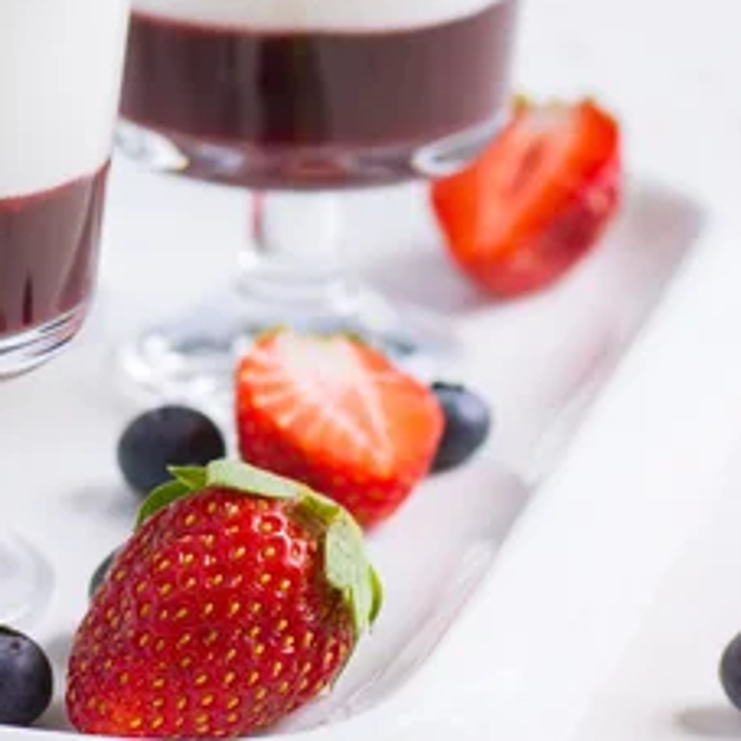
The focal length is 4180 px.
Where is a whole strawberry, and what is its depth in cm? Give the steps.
Position in the image: (223, 608)
Edge pixels: (73, 723), (347, 514)
Apparent span = √((347 - 73)² + (723 - 514)²) = 345 px
Real span ≈ 4.1 cm
Depth = focal length × real span / apparent span = 4180 × 4.1 / 345 = 49.7 cm
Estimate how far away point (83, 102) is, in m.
0.527
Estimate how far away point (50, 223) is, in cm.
52.8
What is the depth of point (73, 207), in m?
0.533
